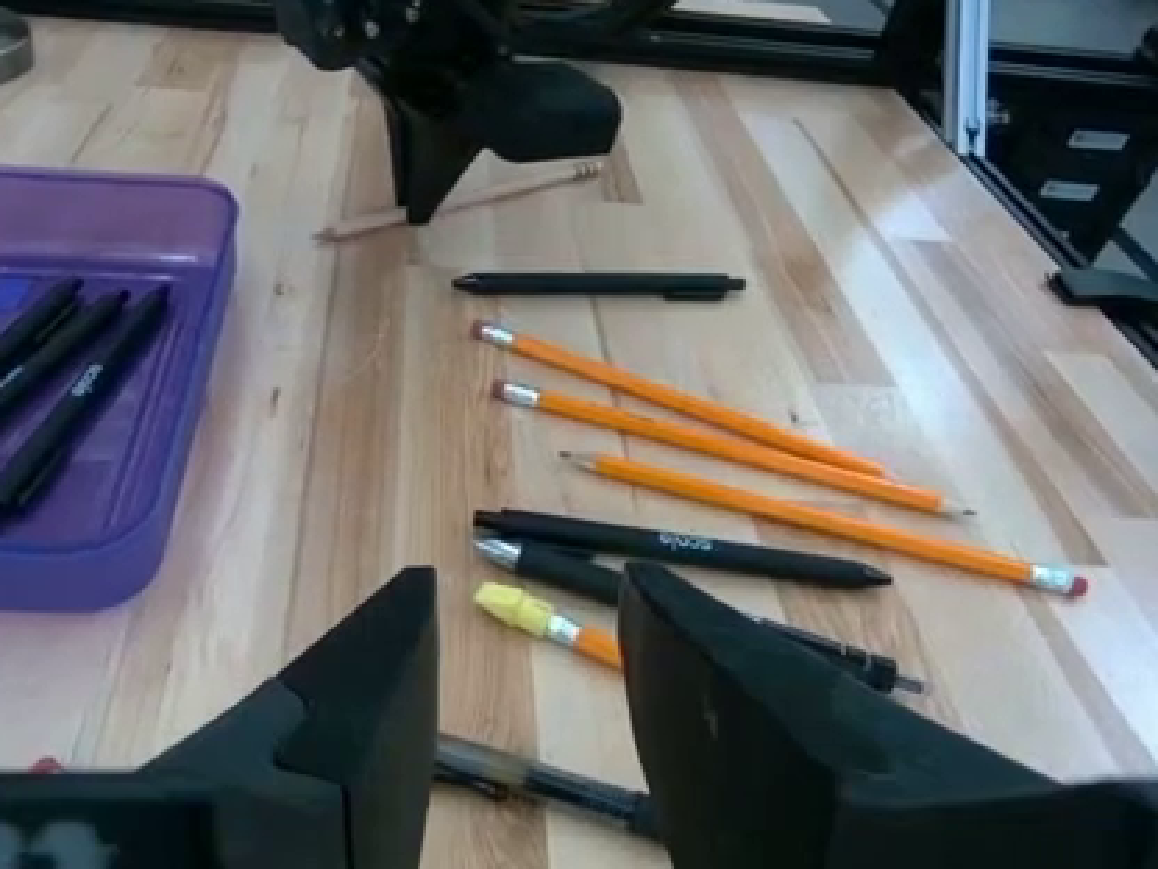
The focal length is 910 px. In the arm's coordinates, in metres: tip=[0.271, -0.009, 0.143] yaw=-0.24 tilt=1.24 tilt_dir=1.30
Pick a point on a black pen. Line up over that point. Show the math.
Black pen: at (34, 327)
Spot straight below the gripper: below the image
Gap right in the image ≈ -0.168 m
Gap up in the image ≈ 0.235 m
Image right, in the arm's axes = (cos(yaw), sin(yaw)) = (cos(-0.24), sin(-0.24)) = (0.971, -0.238)
Image up, in the arm's axes = (-sin(yaw), cos(yaw)) = (0.238, 0.971)
Move = gap right × image right + gap up × image up = -0.168 × (0.971, -0.238) + 0.235 × (0.238, 0.971) = (-0.107, 0.268) m
New position = tip + move = (0.271, -0.009) + (-0.107, 0.268) = (0.164, 0.259) m
Length of the move = √((-0.107)² + 0.268²) = 0.289 m
Already lined up (within 0.02 m)? 0.289 ≥ 0.02, so no
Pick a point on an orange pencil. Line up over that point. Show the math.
Orange pencil: at (702, 491)
Spot straight below the gripper: below the image
Gap right in the image ≈ 0.093 m
Gap up in the image ≈ 0.177 m
Image right, in the arm's axes = (cos(yaw), sin(yaw)) = (cos(-0.24), sin(-0.24)) = (0.971, -0.238)
Image up, in the arm's axes = (-sin(yaw), cos(yaw)) = (0.238, 0.971)
Move = gap right × image right + gap up × image up = 0.093 × (0.971, -0.238) + 0.177 × (0.238, 0.971) = (0.132, 0.150) m
New position = tip + move = (0.271, -0.009) + (0.132, 0.150) = (0.403, 0.141) m
Length of the move = √(0.132² + 0.150²) = 0.200 m
Already lined up (within 0.02 m)? 0.200 ≥ 0.02, so no
